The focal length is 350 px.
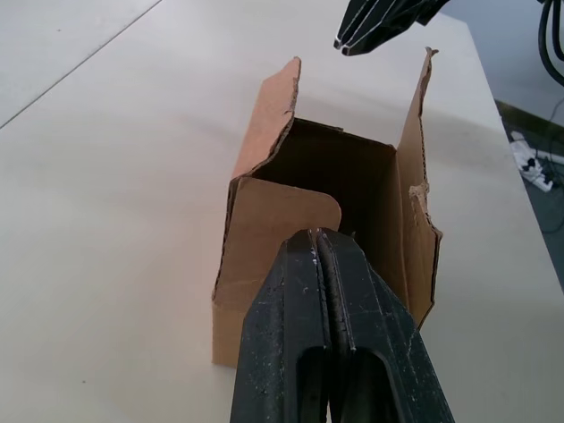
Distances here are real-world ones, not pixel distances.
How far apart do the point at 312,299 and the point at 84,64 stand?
305 mm

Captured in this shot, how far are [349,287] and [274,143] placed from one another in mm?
49

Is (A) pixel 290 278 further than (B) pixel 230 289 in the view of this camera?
No

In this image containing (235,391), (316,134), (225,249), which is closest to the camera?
(235,391)

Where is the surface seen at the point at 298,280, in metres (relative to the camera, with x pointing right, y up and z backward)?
(0.003, -0.013, -0.068)

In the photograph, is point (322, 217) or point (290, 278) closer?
point (290, 278)

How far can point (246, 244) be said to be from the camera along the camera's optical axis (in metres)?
0.101

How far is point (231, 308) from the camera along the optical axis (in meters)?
0.110

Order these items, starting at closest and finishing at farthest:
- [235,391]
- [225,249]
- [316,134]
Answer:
[235,391]
[225,249]
[316,134]

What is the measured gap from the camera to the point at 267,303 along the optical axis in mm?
66

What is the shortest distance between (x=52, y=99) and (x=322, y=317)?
0.896 ft

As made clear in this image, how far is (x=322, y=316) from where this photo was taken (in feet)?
0.202

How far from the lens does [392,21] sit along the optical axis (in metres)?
0.150

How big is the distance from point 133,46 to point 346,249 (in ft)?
1.056

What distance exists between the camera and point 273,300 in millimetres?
66

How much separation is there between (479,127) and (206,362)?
0.348m

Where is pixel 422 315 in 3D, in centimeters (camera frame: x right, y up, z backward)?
(3.5, -2.6, -8.7)

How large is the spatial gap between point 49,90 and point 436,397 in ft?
0.995

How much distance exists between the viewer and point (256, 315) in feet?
0.211

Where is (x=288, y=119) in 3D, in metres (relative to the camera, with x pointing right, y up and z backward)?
(0.002, 0.026, -0.100)

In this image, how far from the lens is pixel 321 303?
0.065 meters

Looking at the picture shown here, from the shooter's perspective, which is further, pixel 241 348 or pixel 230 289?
pixel 230 289

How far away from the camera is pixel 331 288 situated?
0.224 feet
